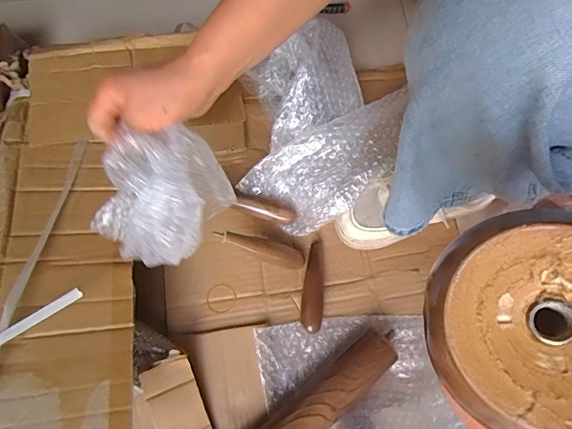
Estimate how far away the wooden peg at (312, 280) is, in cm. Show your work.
Edges: (316, 240), (310, 333)
Actual size ≈ 12.8 cm
Size in pixels = √((316 - 310)² + (333 - 240)²) = 93 px
Focal length ≈ 410 px
Depth = focal length · actual size / size in pixels = 410 · 12.8 / 93 = 56.4 cm
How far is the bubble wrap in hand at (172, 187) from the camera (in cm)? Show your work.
Edges: (106, 201), (235, 201)
Actual size ≈ 11.5 cm
Size in pixels = 235 - 106 = 129 px
Depth = focal length · actual size / size in pixels = 410 · 11.5 / 129 = 36.6 cm
